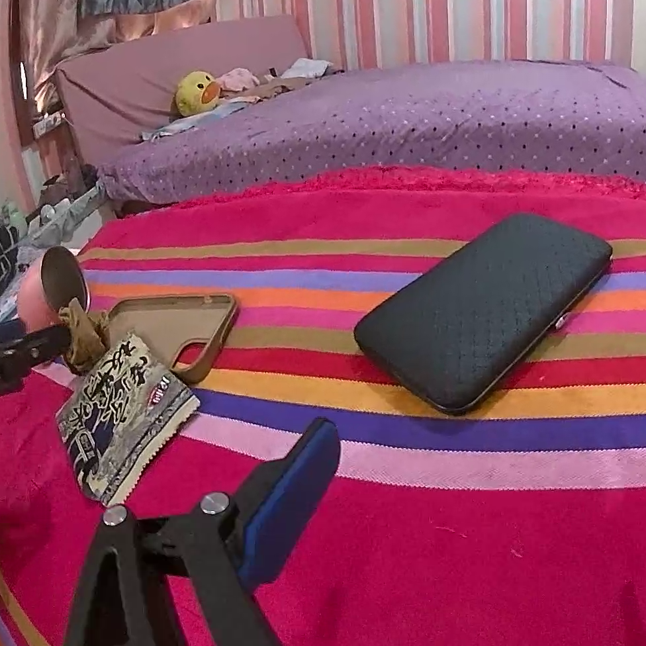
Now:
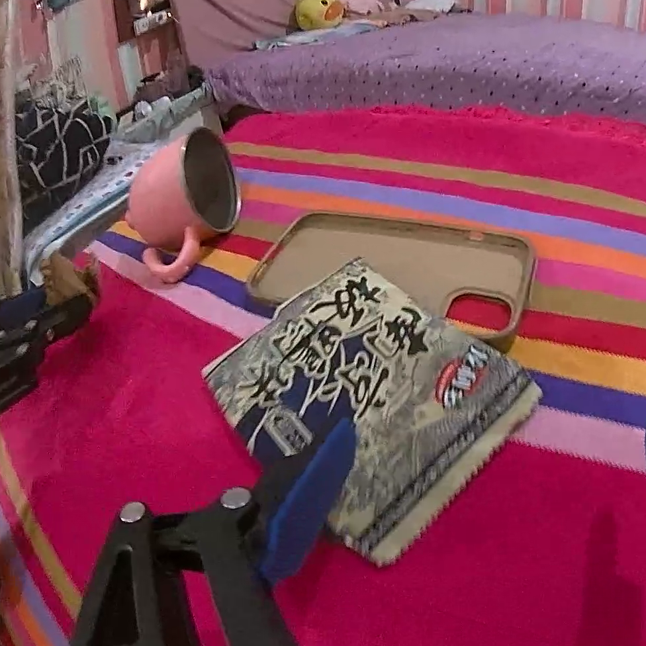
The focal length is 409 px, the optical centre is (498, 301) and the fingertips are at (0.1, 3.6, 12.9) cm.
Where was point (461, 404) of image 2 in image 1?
[151, 412]
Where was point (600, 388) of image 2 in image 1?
[247, 398]
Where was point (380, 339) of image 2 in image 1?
[127, 379]
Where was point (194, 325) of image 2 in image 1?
[55, 389]
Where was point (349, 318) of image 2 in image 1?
[117, 369]
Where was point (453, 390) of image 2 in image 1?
[152, 405]
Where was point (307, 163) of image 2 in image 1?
[131, 260]
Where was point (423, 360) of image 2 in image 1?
[142, 388]
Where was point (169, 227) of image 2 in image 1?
[42, 322]
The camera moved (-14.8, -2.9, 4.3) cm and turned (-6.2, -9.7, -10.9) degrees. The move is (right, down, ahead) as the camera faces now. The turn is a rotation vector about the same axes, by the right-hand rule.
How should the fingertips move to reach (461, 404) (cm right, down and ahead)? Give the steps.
In image 1: (151, 412)
Lens distortion: too large to triangulate
Estimated depth ≈ 14.3 cm
Right of the camera = (x - centre x) · depth / focal length = (461 - 498) · 14.3 / 409 = -1.3 cm
Down from the camera = (y - centre y) · depth / focal length = (404 - 301) · 14.3 / 409 = 3.6 cm
From the fingertips = (right, down, depth) - fingertips = (-1.3, 3.6, 14.3) - (0.1, 3.6, 12.9) = (-1.4, 0.0, 1.4) cm
Between the fingers? maybe
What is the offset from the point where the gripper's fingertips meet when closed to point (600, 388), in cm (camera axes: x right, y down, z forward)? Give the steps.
In image 1: (247, 398)
Lens distortion: too large to triangulate
Estimated depth ≈ 16.1 cm
Right of the camera ≈ 4.2 cm
Down from the camera ≈ 3.6 cm
From the fingertips = (right, down, depth) - fingertips = (4.2, 3.6, 16.1) - (0.1, 3.6, 12.9) = (4.1, 0.0, 3.2) cm
Between the fingers? no
